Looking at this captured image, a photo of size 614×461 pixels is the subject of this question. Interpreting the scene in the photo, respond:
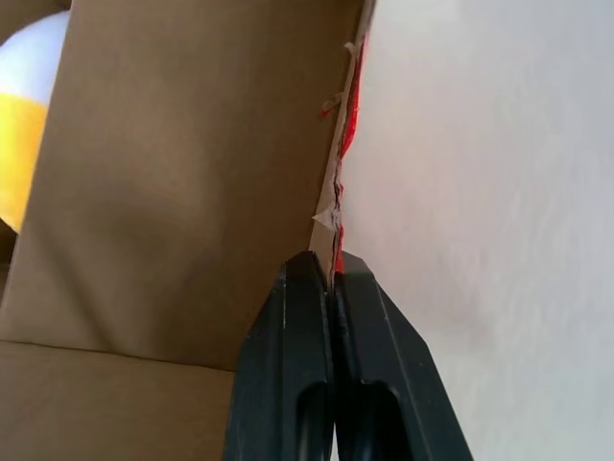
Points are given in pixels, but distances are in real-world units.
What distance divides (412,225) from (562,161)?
0.050m

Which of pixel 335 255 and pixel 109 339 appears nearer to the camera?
pixel 335 255

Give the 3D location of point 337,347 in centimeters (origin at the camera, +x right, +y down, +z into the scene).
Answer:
(0.7, 2.0, 6.5)

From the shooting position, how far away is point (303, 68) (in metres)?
0.120

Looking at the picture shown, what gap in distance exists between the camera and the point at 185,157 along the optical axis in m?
0.121

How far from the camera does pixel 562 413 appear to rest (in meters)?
0.107

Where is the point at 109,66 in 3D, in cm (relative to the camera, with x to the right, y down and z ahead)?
(-6.0, -5.2, 11.9)

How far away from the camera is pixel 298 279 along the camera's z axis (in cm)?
7.5

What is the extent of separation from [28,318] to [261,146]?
3.75 inches

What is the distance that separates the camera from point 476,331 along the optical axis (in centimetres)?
11.7

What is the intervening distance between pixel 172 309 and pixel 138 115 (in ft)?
0.207

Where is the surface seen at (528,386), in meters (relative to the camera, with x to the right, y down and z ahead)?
(0.068, 0.046, 0.111)

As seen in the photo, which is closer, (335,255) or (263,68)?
(335,255)

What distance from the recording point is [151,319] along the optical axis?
12.3cm

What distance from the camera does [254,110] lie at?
4.79 inches

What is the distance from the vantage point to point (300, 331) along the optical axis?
0.063m

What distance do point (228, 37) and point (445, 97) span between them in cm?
7.6

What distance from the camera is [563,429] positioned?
4.20 inches

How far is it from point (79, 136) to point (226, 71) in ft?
0.166

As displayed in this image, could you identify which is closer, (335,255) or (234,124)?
(335,255)
